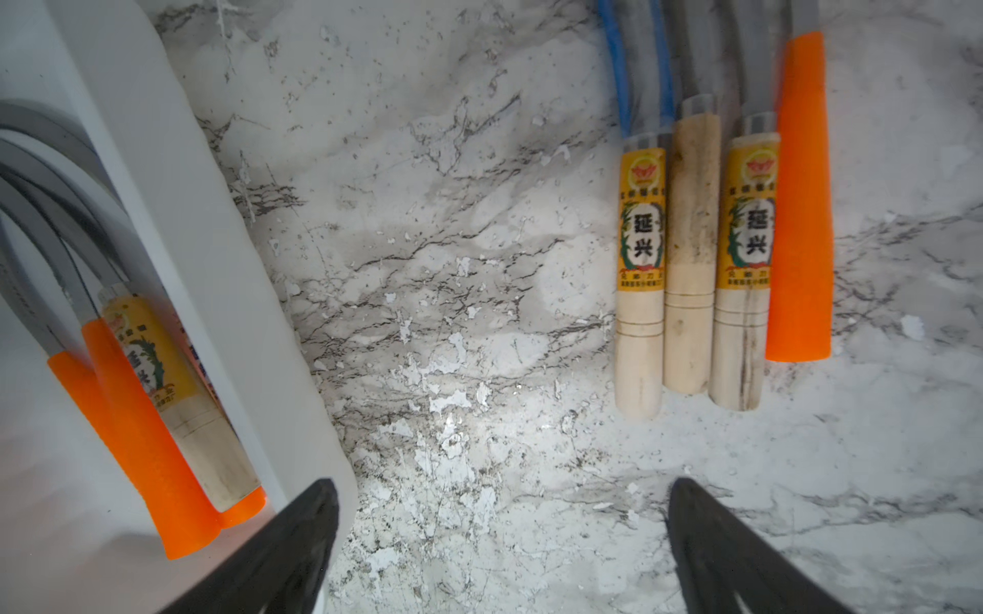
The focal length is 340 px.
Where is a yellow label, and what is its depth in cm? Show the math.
Position in the image: (643, 165)
Opposite edges: (619, 219), (664, 219)
Span in pixels = 664 − 619 = 45 px
Physical span ≈ 2.1 cm
Distance from the camera = focal length × physical span / span in pixels = 340 × 2.1 / 45 = 15.9 cm
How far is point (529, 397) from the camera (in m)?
0.21
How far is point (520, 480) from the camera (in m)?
0.23
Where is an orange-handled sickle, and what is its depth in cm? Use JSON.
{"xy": [800, 321], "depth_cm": 17.1}
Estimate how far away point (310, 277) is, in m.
0.21
